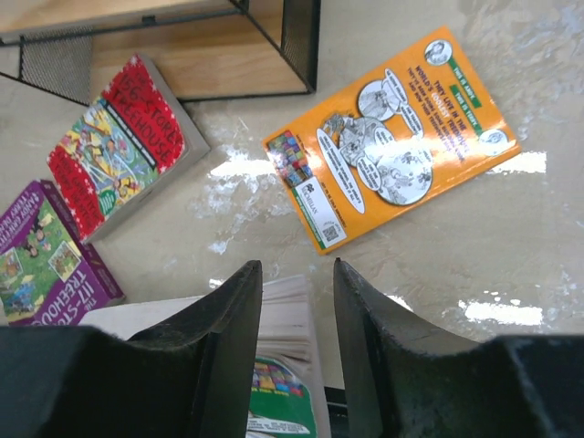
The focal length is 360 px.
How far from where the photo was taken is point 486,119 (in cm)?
29.8

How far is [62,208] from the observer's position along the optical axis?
0.463m

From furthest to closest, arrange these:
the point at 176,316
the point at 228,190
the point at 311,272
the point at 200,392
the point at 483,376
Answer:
the point at 228,190 → the point at 311,272 → the point at 176,316 → the point at 200,392 → the point at 483,376

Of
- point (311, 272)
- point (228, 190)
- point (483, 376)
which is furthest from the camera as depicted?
point (228, 190)

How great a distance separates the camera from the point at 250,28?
37.4cm

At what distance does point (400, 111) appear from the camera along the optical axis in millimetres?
320

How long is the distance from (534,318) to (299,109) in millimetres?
294

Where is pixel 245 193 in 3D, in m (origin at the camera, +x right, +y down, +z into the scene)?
(-0.059, -0.034, 0.394)

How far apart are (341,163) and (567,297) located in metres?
0.226

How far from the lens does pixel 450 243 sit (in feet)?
1.082

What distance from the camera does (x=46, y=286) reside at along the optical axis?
0.451m

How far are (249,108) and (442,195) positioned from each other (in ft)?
0.723

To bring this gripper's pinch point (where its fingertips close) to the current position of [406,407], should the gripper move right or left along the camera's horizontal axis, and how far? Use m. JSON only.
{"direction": "right", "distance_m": 0.019}

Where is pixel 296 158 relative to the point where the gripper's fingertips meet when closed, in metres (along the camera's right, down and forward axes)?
(-0.002, -0.083, 0.201)

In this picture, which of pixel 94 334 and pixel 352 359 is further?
pixel 352 359

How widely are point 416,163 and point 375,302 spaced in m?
0.247

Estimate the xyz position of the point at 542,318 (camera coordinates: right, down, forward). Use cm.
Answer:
(21.1, 8.2, 30.8)

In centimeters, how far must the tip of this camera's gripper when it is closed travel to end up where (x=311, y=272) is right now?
22.5

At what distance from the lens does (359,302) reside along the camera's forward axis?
96 mm

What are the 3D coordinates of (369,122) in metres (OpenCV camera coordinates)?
(0.064, -0.093, 0.329)

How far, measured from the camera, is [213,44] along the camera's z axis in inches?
15.27

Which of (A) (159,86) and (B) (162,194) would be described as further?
(B) (162,194)

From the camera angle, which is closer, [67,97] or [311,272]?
[311,272]

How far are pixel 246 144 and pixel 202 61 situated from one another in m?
0.105

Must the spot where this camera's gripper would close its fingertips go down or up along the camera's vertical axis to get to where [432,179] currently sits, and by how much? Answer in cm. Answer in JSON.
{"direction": "up", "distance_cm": 5.8}

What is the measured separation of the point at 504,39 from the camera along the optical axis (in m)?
0.314

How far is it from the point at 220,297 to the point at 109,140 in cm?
39.1
